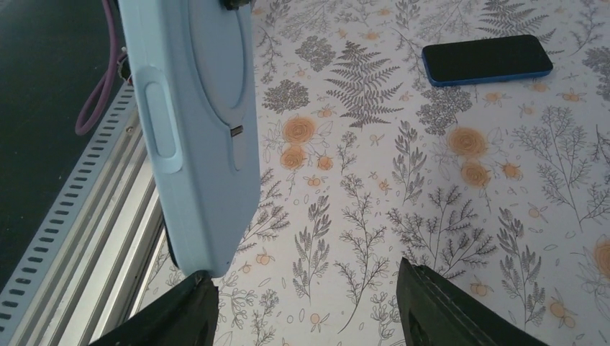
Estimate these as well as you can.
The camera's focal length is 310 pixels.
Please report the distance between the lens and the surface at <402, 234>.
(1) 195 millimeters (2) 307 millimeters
2

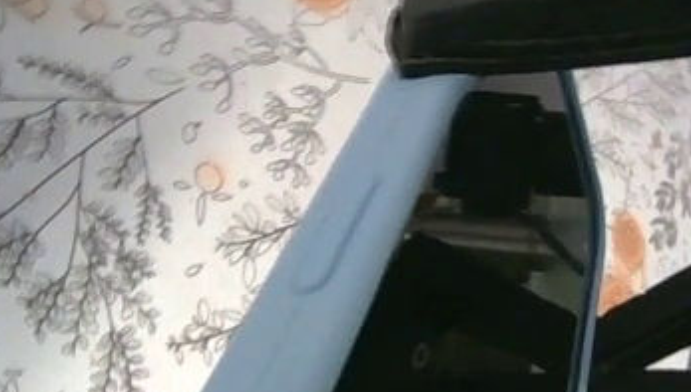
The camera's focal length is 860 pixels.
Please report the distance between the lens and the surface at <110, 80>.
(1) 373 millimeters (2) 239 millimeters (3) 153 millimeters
2

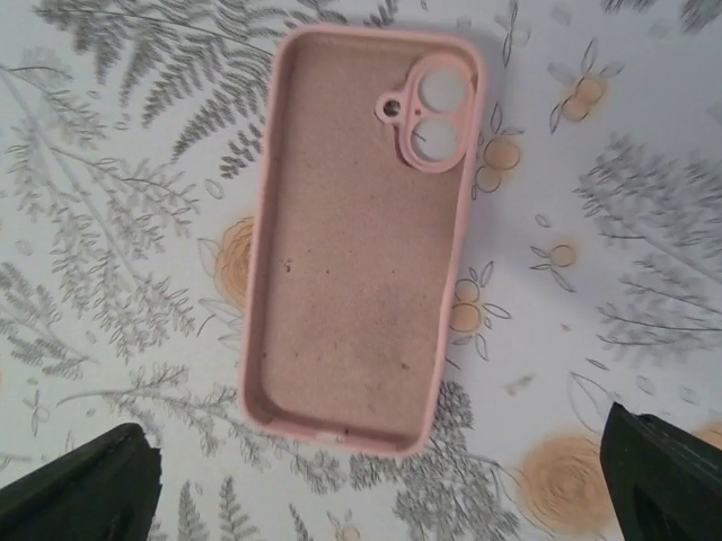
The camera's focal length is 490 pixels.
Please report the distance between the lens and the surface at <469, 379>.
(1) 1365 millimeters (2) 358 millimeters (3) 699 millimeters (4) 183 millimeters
4

